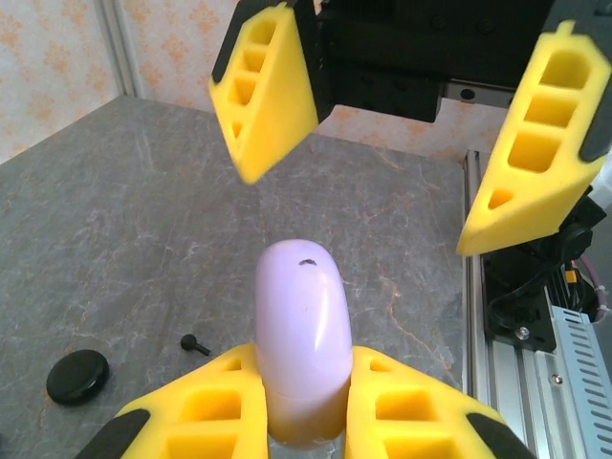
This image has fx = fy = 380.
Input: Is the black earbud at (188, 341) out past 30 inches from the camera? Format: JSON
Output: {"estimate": false}
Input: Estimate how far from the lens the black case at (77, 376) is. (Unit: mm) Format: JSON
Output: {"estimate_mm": 326}
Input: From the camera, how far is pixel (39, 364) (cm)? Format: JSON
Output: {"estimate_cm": 35.1}
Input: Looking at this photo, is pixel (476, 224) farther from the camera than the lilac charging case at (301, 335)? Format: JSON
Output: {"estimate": true}
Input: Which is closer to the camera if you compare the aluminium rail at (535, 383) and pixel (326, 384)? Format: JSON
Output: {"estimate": "pixel (326, 384)"}
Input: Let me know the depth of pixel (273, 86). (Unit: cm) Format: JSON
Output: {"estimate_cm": 13.8}
